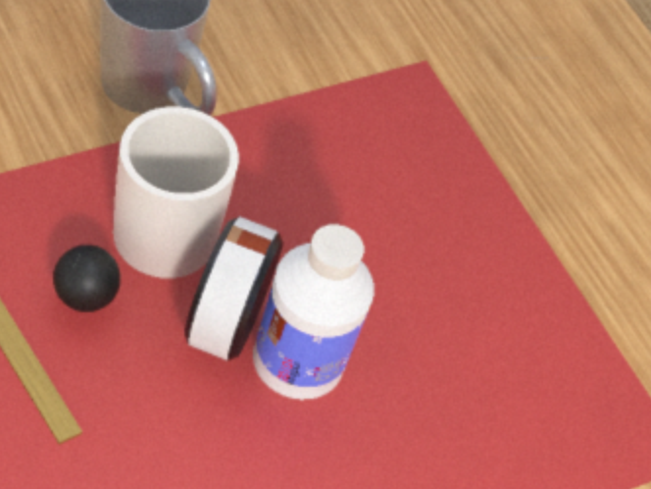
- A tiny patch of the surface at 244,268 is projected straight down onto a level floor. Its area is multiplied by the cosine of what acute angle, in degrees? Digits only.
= 16
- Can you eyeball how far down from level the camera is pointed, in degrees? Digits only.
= 52
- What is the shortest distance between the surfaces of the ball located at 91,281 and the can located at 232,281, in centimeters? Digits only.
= 5.1
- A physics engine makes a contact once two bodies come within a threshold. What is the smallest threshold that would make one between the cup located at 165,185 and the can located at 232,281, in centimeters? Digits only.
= 0.9
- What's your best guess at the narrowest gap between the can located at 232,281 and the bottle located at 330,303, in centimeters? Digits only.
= 0.5
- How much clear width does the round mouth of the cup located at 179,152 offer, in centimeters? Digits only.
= 6.4
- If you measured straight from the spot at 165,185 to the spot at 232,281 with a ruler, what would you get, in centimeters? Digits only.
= 13.9
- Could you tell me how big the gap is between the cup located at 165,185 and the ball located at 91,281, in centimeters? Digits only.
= 1.7
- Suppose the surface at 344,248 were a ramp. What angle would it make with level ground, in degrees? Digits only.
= 0
